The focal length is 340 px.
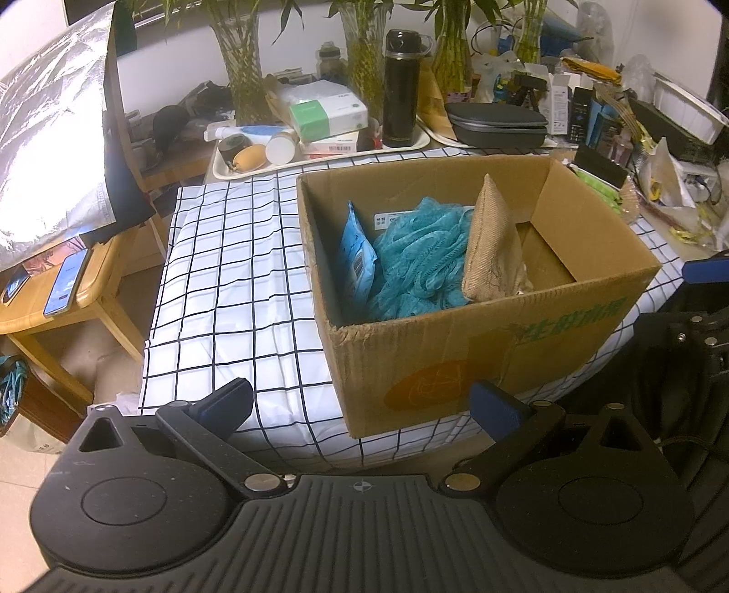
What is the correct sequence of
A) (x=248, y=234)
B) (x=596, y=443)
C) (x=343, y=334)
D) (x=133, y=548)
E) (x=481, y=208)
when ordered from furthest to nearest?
1. (x=248, y=234)
2. (x=481, y=208)
3. (x=343, y=334)
4. (x=596, y=443)
5. (x=133, y=548)

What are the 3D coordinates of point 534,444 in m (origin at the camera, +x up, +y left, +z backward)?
(-0.034, -0.042, -0.070)

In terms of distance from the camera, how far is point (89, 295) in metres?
0.44

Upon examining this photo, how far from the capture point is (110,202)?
18.75 inches

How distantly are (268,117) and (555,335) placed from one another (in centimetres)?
69.0

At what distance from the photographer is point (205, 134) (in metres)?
0.62

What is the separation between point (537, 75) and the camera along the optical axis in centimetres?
59.7

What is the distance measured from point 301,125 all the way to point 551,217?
444 mm

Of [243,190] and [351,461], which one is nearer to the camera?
[351,461]

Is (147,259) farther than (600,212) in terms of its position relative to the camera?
Yes

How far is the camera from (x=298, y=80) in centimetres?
89.3

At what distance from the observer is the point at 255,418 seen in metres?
0.30

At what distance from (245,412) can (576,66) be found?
1093 mm

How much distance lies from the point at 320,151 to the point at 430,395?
0.52 metres

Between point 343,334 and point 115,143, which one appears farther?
point 115,143

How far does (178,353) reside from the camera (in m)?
0.34

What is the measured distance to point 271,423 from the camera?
301 millimetres

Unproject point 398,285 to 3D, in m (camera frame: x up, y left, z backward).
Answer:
(0.013, -0.026, -0.244)

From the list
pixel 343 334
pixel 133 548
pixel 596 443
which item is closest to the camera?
pixel 133 548

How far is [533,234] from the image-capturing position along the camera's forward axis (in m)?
0.35

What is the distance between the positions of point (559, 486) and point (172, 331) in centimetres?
40.8

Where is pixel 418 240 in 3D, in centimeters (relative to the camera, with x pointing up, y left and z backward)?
(4.5, -4.0, -23.4)

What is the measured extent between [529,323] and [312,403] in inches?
8.17
